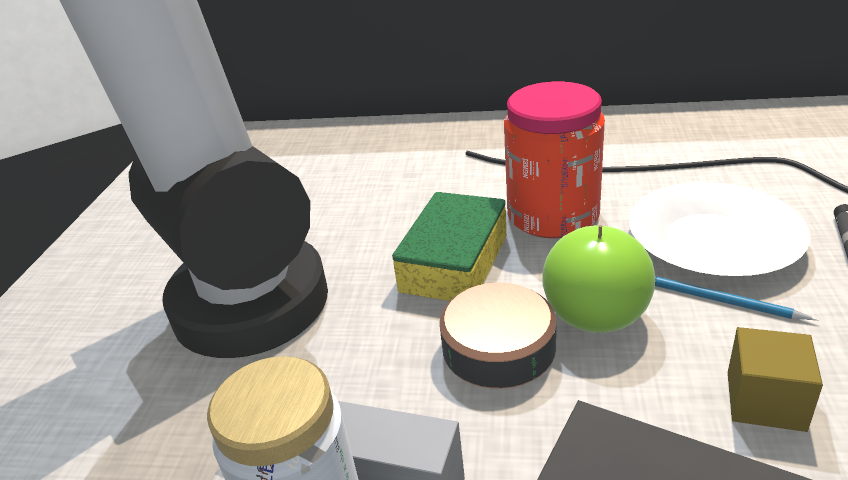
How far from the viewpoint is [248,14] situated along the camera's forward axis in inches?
33.66

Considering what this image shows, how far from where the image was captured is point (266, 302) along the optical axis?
21.24 inches

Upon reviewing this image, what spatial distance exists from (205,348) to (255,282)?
0.232ft

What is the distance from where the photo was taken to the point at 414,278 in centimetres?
57.0

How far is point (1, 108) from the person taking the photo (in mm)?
3017

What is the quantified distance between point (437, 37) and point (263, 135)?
255mm

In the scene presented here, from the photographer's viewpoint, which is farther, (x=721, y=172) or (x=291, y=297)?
(x=721, y=172)

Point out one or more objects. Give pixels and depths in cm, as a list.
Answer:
- can (498, 335): 48.1 cm
- jar (554, 158): 57.7 cm

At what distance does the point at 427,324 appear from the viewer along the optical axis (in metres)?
0.55

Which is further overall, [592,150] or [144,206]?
[592,150]

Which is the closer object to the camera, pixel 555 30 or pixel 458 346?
pixel 458 346

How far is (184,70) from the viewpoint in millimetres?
438

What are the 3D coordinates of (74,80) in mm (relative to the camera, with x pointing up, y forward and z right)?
(727, 3121, -1593)

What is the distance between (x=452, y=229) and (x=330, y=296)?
0.396 feet

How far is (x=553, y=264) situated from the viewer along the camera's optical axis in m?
0.50

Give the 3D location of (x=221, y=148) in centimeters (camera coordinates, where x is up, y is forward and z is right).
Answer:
(6.4, 47.6, -14.1)

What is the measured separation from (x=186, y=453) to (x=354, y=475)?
17.3cm

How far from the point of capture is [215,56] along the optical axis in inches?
18.32
